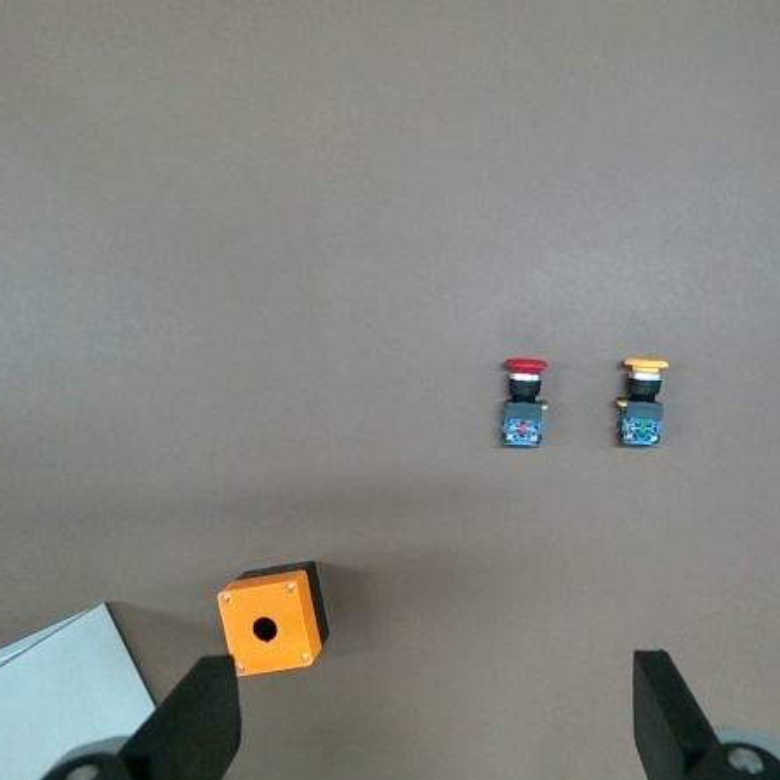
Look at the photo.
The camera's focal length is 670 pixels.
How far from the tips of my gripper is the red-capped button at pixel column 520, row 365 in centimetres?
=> It measures 45 cm.
